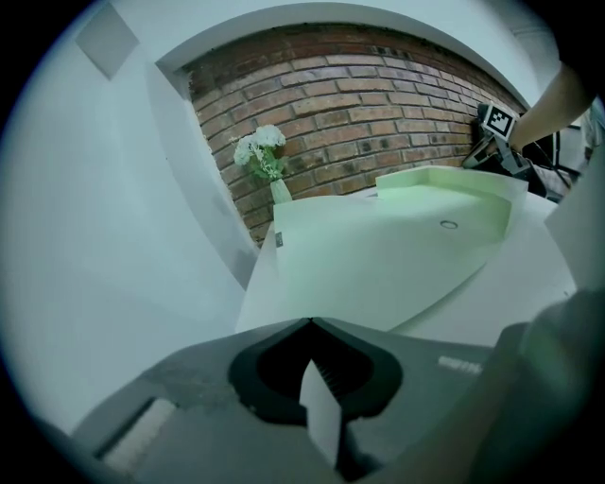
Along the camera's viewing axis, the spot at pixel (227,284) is 345 mm out.
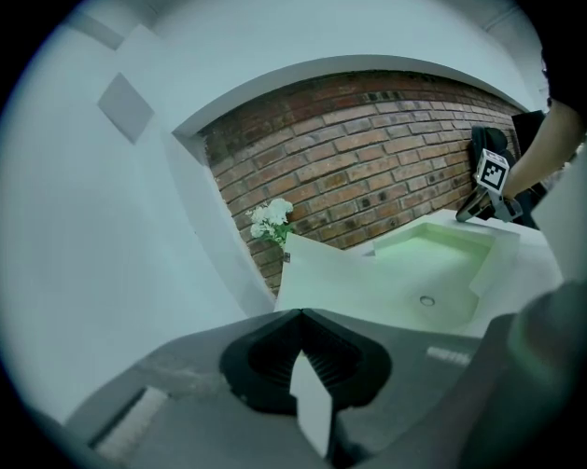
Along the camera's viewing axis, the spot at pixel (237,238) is 540 mm out.
